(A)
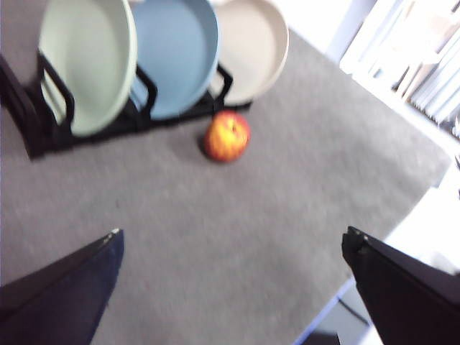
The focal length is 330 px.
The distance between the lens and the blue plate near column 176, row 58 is 20.3 inches.
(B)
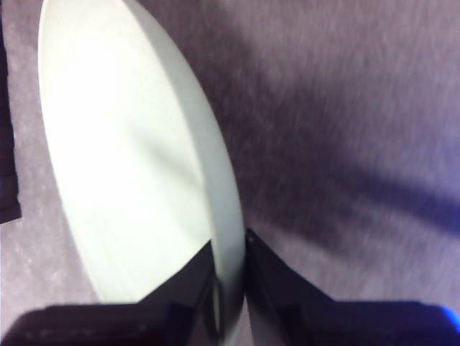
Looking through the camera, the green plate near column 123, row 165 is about 7.7 inches away.
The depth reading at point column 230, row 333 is 4.1 inches.
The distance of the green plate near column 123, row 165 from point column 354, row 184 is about 5.2 inches.
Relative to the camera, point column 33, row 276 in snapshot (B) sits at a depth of 14.3 inches.
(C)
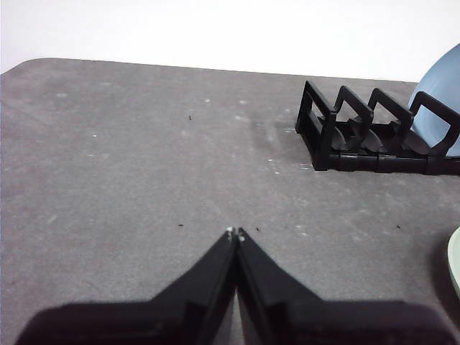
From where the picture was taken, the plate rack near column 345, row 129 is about 18.9 inches away.
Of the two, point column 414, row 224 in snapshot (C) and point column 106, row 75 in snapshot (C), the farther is point column 106, row 75 in snapshot (C).
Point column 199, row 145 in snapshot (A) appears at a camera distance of 21.3 inches.
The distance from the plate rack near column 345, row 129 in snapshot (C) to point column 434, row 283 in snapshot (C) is 10.1 inches.
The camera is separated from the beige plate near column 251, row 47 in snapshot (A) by 24.5 inches.
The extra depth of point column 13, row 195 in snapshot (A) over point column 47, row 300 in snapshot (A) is 11.3 inches.
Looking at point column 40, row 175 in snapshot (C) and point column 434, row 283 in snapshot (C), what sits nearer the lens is point column 434, row 283 in snapshot (C).
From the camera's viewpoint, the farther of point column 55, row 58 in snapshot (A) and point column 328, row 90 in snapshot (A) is point column 328, row 90 in snapshot (A).
